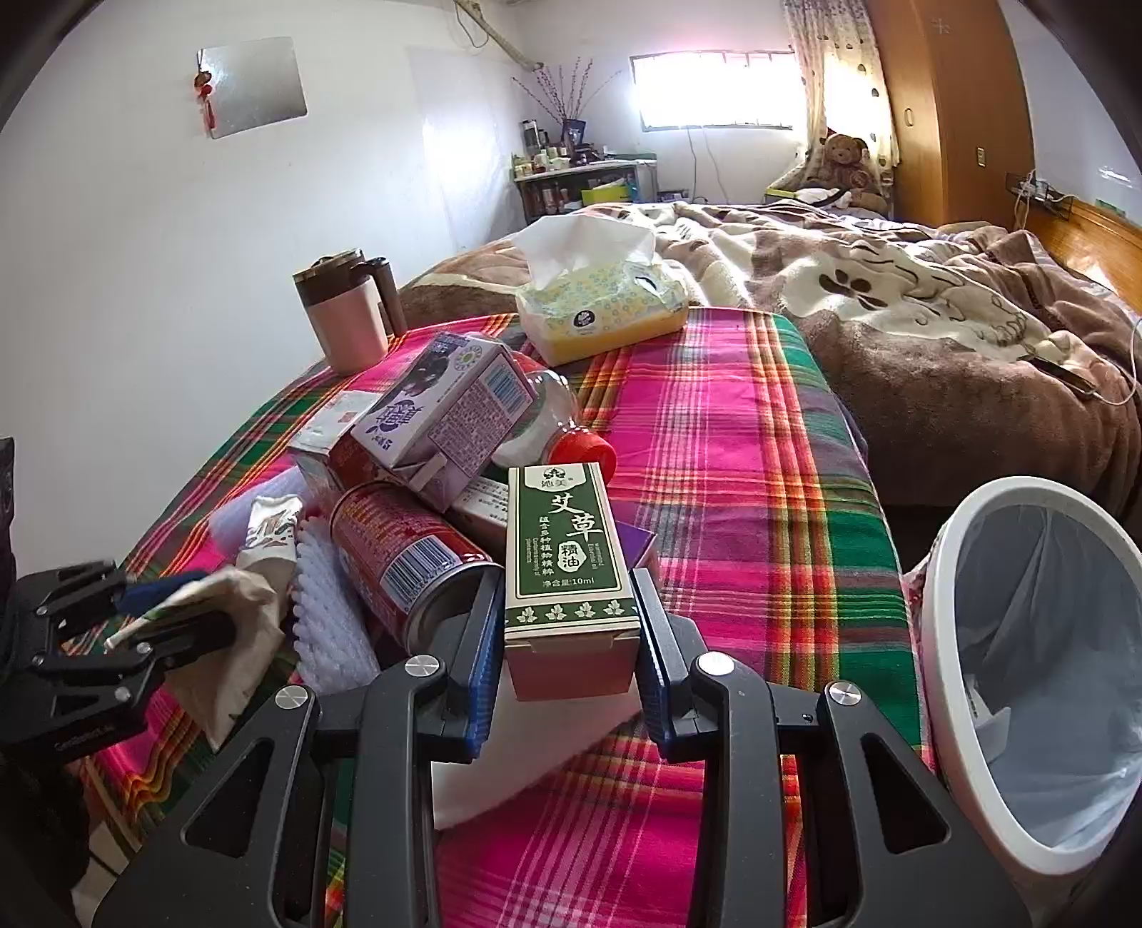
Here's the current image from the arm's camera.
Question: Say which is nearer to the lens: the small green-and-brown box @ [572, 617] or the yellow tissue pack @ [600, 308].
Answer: The small green-and-brown box is the nearer one.

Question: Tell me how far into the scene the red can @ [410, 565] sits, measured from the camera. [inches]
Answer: Looks like 5.6 inches.

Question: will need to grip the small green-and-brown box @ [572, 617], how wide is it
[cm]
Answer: About 2.9 centimetres.

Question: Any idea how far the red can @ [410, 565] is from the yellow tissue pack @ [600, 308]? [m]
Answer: About 0.250 metres, straight-line.

